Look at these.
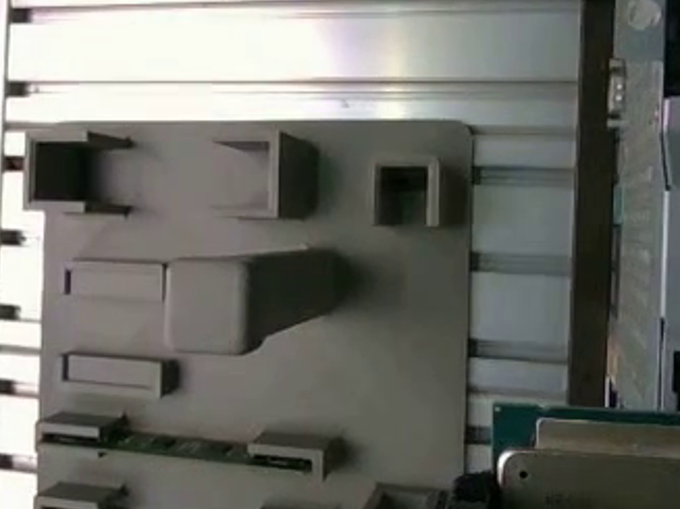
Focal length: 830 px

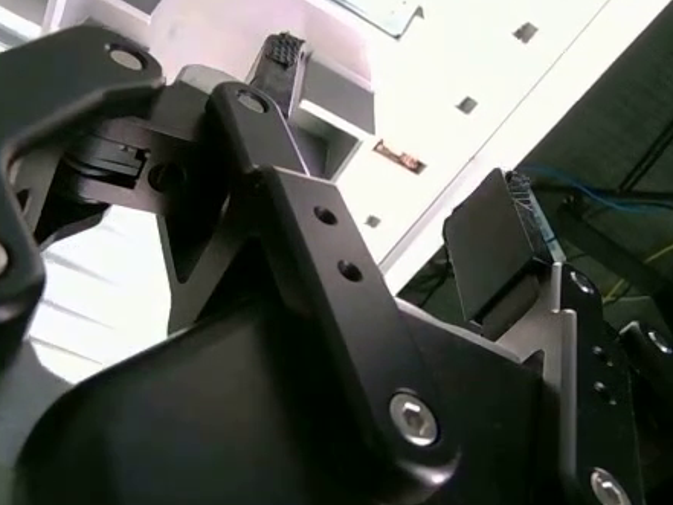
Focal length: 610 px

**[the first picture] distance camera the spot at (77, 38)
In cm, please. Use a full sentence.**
In camera coordinates, the spot at (77, 38) has a depth of 41.4cm.

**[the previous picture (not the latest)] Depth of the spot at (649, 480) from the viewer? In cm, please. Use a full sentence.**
The spot at (649, 480) has a depth from the camera of 14.5cm.

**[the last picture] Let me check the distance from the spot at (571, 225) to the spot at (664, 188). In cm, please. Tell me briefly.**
Straight-line distance, the spot at (571, 225) to the spot at (664, 188): 19.8cm.

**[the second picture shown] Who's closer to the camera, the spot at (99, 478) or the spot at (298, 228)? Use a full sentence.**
Between the spot at (99, 478) and the spot at (298, 228), the lens is nearest to the spot at (99, 478).

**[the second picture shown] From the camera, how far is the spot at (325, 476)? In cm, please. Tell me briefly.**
The depth of the spot at (325, 476) is 6.7cm.

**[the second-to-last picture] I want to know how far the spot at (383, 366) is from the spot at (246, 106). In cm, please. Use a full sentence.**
In the real scene, the spot at (383, 366) and the spot at (246, 106) are separated by 13.8cm, point to point.

